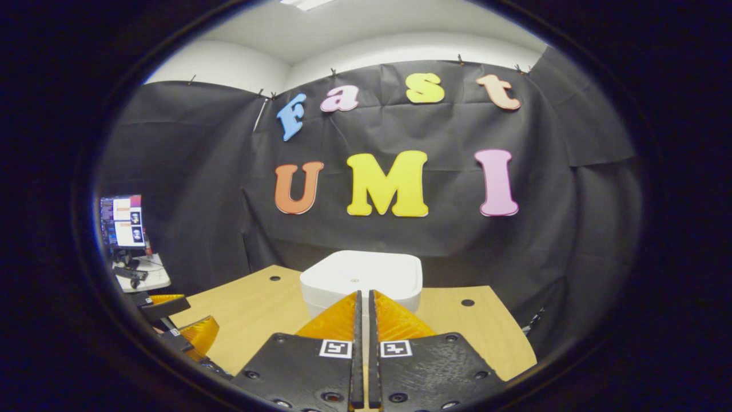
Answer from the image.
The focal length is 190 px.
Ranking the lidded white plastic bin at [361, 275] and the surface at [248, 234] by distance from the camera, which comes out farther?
The surface at [248, 234].

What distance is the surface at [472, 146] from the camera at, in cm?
62cm.

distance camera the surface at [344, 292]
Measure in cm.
24cm.

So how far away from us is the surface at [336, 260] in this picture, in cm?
38cm.

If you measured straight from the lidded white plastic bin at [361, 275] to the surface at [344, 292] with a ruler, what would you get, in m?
0.07m.

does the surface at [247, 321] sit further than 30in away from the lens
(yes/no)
No.

